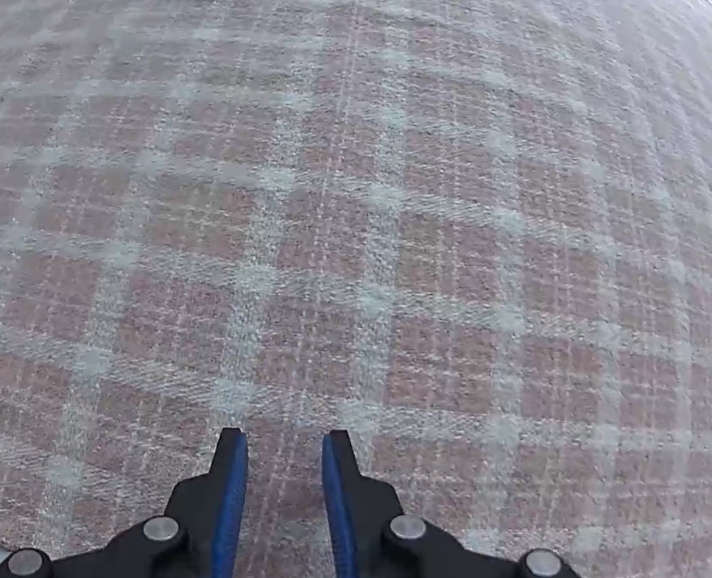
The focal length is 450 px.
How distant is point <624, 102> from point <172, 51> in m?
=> 0.267 m
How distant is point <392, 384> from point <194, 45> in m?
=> 0.197 m
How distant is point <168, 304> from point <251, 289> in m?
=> 0.031 m
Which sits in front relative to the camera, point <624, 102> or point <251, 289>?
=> point <251, 289>
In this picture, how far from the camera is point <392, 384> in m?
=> 0.179 m
